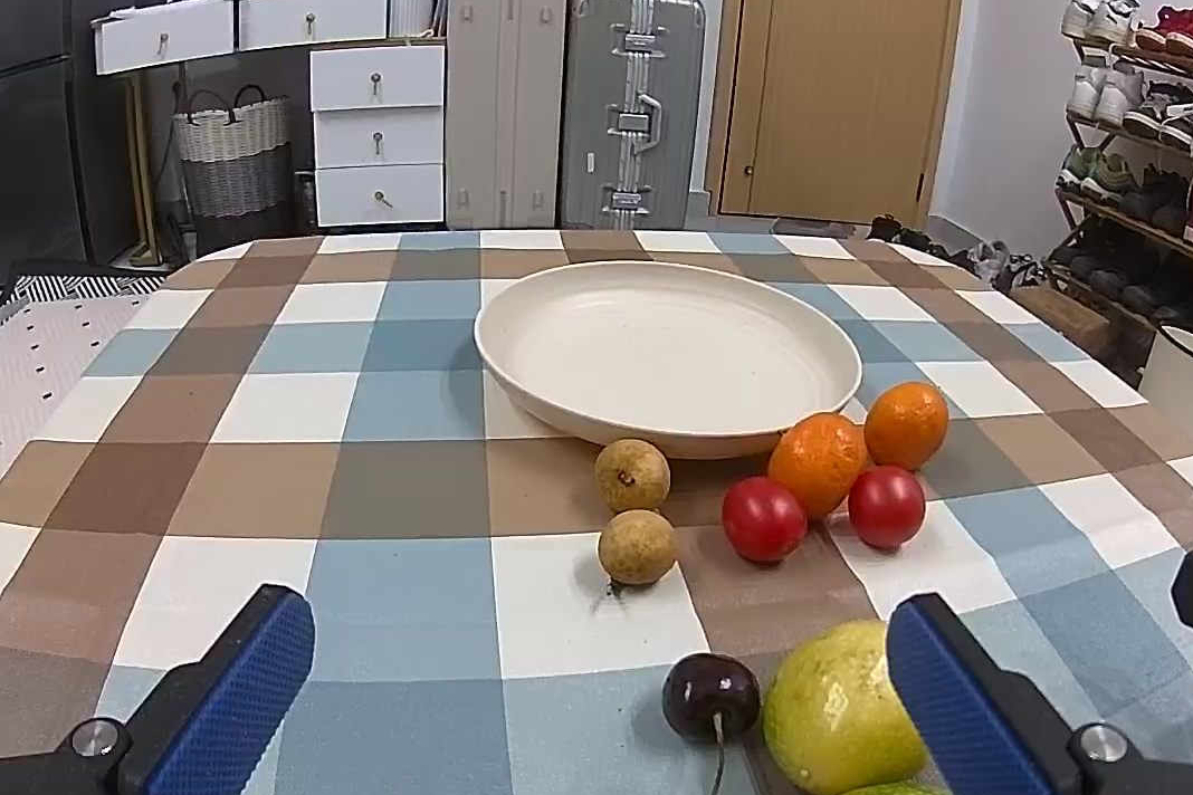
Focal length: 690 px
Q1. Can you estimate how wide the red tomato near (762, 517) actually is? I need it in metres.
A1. About 0.032 m.

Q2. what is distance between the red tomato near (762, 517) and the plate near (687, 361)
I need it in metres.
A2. About 0.179 m.

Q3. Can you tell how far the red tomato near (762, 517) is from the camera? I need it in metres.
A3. About 0.266 m.

